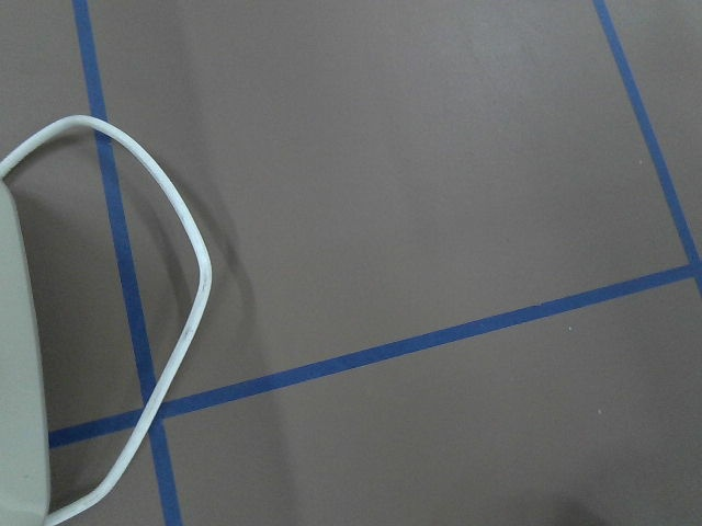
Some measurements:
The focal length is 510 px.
What distance separates pixel (470, 164) from the camera? No need to be exact.

38 cm

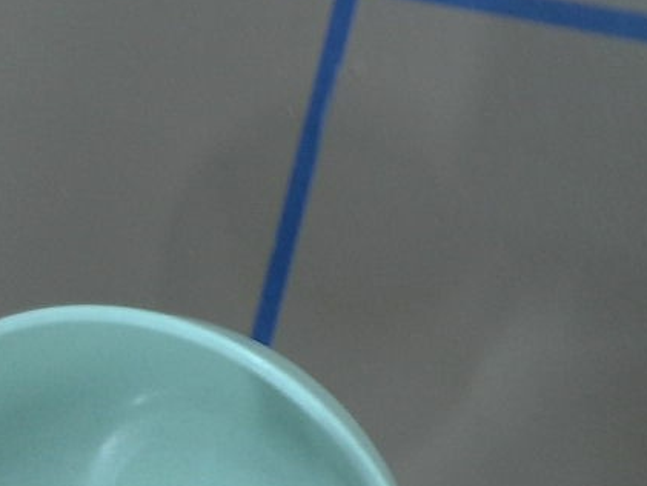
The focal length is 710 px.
What distance separates pixel (116, 465) from the camera? No need to be exact.

20 cm

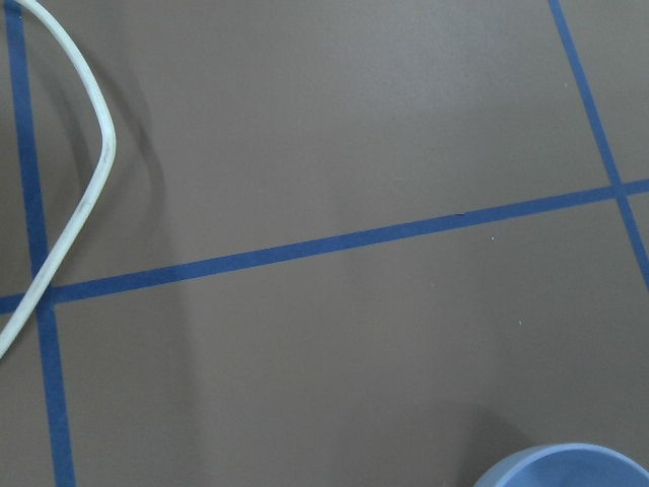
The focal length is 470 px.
What distance separates pixel (232, 341) from the camera? No need to be exact.

29 cm

